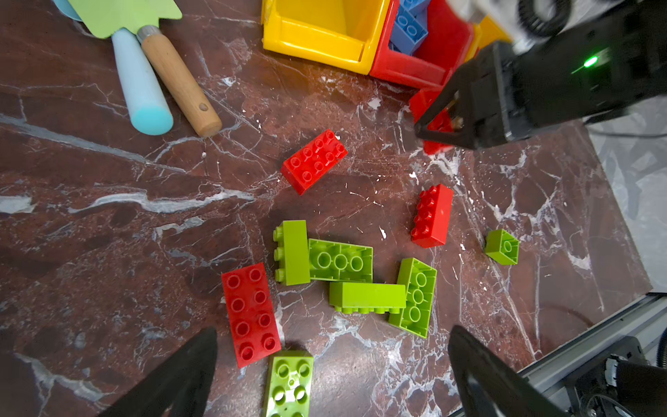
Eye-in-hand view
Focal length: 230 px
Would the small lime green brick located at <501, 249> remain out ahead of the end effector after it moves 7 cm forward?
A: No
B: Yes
B
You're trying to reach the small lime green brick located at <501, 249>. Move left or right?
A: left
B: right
B
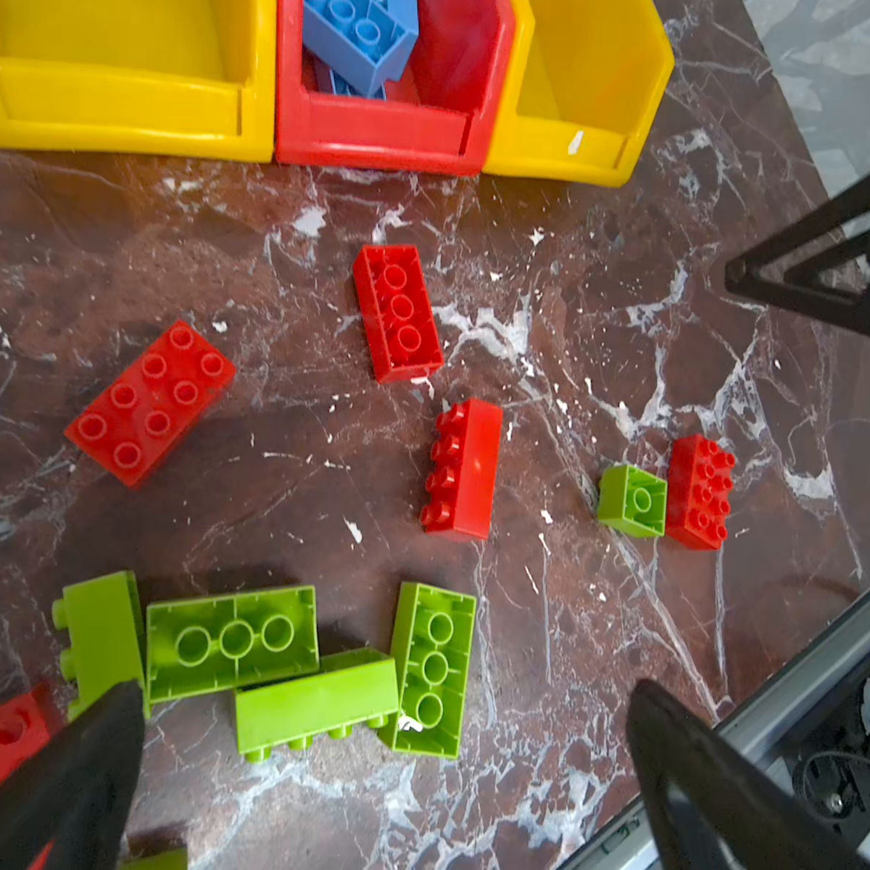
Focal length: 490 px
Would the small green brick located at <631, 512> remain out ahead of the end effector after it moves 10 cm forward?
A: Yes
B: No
A
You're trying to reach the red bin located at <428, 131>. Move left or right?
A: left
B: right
B
